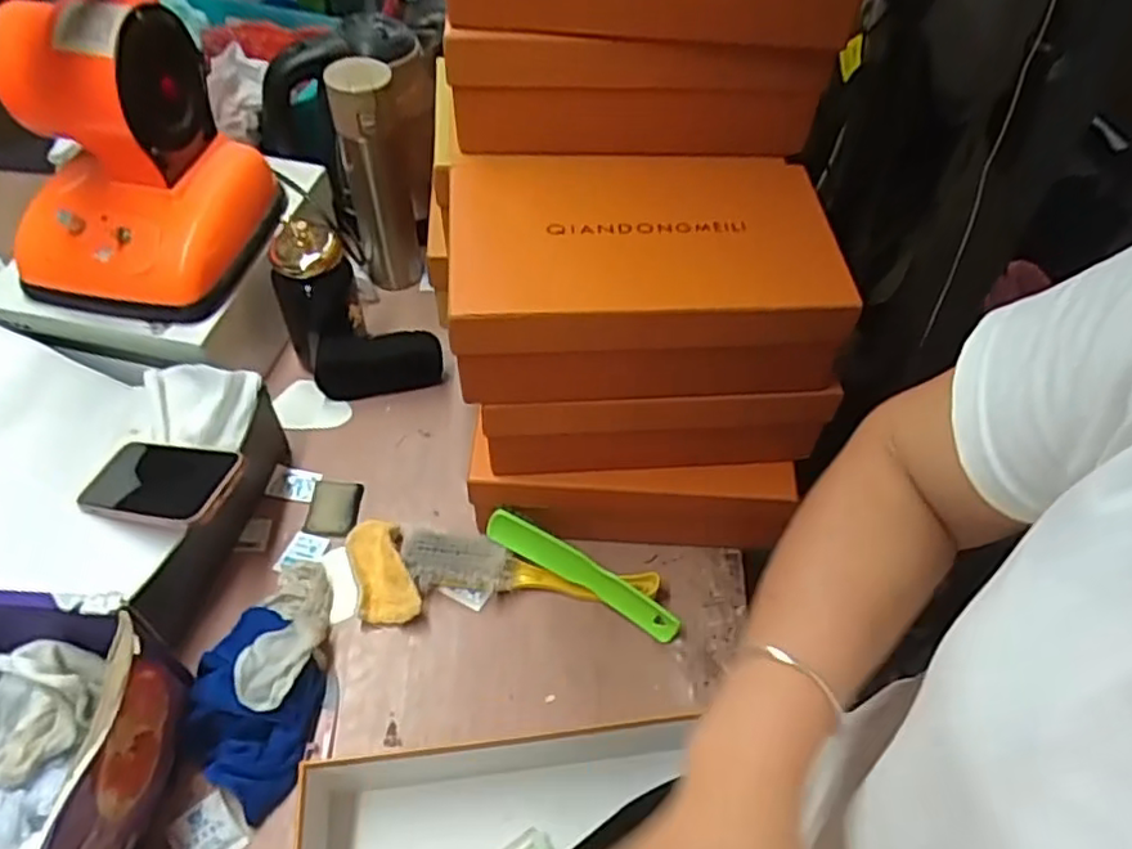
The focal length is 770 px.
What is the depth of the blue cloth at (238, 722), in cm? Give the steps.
Edges: (200, 770), (314, 656)
Actual span: about 12.6 cm
Span in pixels = sqrt((314 - 200)^2 + (770 - 656)^2) = 161 px
Distance from the camera = focal length * actual span / span in pixels = 770 * 12.6 / 161 = 60.3 cm
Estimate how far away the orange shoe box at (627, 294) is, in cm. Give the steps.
Edges: (447, 294), (860, 297)
Actual span: about 33.2 cm
Span in pixels = sqrt((860 - 447)^2 + (297 - 294)^2) = 413 px
Distance from the camera = focal length * actual span / span in pixels = 770 * 33.2 / 413 = 61.9 cm
